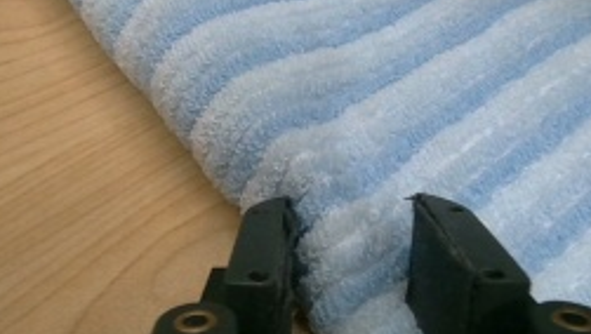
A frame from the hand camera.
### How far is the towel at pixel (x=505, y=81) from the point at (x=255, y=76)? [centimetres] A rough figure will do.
7

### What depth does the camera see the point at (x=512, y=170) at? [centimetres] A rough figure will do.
11

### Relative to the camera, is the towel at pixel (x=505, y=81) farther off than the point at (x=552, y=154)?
Yes

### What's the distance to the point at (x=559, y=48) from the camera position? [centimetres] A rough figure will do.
14

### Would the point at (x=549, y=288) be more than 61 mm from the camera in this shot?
Yes

